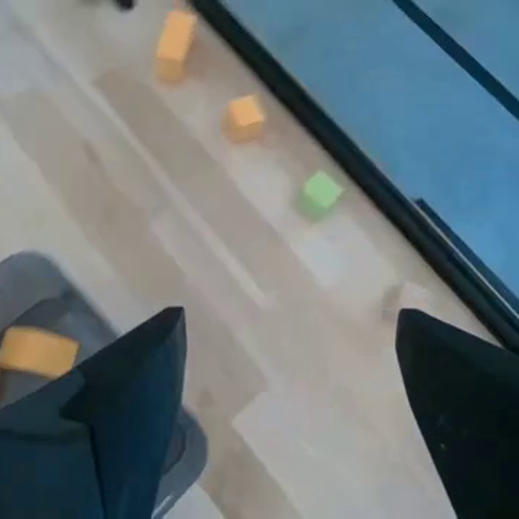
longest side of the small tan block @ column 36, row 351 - 5.5 cm
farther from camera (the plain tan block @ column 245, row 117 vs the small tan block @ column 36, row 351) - the plain tan block
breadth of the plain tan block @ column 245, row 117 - 4.0 cm
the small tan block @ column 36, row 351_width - 3.2 cm
